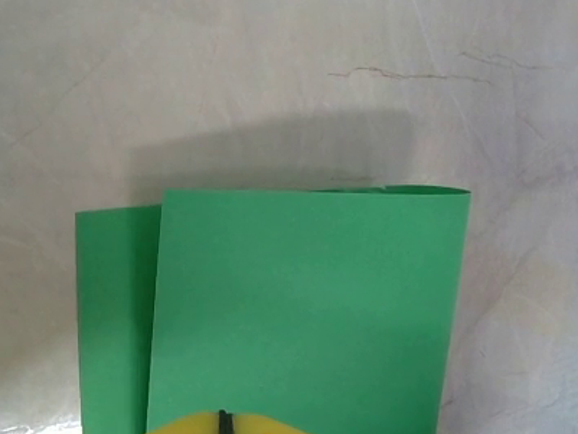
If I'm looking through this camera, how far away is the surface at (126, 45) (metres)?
Approximately 0.098 m.
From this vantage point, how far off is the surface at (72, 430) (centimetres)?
The camera is 10.5 cm from the surface at (72, 430).
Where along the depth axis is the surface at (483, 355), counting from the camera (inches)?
It's about 8.6 in away.
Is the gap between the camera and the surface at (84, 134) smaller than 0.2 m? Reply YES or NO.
YES
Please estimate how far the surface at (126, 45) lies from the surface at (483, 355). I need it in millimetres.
approx 178 mm
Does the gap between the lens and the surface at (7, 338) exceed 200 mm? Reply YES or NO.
NO
